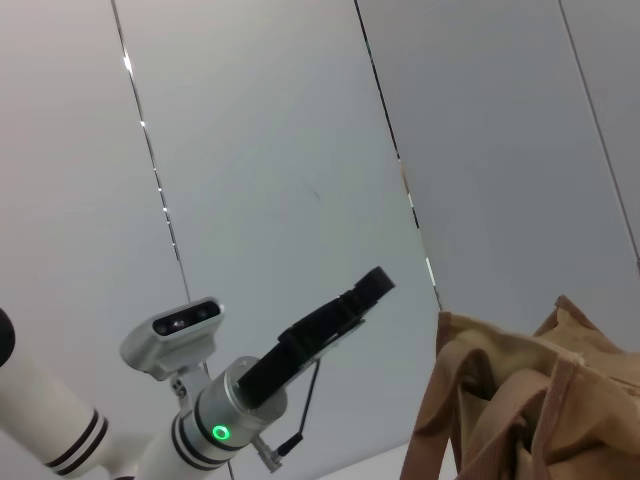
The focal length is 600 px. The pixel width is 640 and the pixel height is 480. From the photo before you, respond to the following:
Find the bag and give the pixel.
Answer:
[520, 400]

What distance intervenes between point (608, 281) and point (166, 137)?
0.64 meters

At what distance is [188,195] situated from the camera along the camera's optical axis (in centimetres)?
91.1

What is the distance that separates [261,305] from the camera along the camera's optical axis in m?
0.92

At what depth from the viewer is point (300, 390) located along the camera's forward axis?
924 millimetres

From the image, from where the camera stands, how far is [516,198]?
0.81 metres

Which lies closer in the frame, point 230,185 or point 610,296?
point 610,296

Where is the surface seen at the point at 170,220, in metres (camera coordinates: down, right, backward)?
(-0.031, -0.231, -0.896)

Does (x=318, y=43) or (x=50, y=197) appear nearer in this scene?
(x=50, y=197)

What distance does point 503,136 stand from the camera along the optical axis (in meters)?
0.81

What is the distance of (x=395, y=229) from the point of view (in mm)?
1008

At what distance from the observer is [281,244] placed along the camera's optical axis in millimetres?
945

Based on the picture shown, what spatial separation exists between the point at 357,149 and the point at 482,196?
0.24 metres

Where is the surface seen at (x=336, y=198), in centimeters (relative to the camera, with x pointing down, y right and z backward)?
(-7.0, 1.6, -98.7)

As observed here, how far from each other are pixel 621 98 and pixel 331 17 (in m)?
0.54

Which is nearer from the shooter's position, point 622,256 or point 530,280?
point 622,256

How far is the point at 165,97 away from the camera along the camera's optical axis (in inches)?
36.33

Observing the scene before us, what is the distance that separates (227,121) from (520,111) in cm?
43.9
